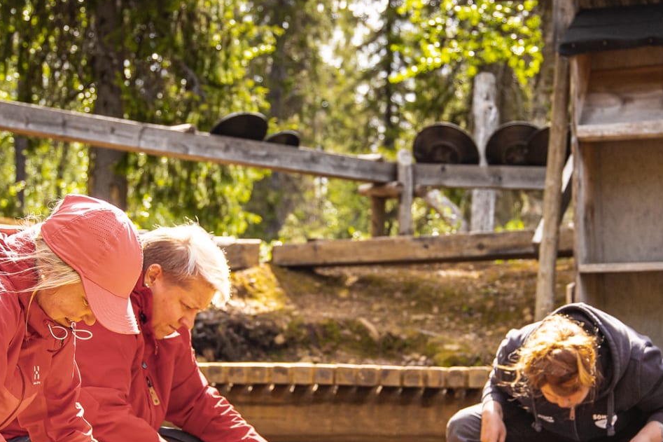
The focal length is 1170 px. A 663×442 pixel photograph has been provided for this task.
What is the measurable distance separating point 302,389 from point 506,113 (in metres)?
16.2

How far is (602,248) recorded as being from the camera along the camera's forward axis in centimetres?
932

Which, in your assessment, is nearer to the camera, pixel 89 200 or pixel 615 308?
pixel 89 200

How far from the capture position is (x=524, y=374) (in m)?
4.88

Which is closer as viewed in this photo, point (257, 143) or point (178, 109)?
point (257, 143)

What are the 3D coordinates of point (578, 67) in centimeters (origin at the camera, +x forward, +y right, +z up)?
(906, 192, 119)

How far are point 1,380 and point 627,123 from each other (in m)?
6.52

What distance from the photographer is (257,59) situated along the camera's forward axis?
963 inches

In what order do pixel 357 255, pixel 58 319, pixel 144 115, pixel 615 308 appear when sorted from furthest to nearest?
pixel 144 115
pixel 357 255
pixel 615 308
pixel 58 319

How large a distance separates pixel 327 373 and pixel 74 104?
11.5 metres

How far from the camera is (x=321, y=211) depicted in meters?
31.3

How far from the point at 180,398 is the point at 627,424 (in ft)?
6.58

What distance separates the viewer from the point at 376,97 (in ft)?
84.4

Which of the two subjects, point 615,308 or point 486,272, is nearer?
point 615,308

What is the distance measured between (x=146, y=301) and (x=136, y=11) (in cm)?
1262

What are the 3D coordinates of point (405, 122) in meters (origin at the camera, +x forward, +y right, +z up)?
(26.10, 1.64, 2.19)

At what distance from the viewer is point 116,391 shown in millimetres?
4295

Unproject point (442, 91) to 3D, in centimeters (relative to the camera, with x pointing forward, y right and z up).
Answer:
(2293, 217, 253)

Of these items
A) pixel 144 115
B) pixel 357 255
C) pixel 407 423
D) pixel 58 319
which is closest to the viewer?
pixel 58 319

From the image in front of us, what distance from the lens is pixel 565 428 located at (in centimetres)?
512

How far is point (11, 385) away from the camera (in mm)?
3239

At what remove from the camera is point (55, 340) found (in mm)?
3317

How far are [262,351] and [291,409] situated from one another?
8.39 feet
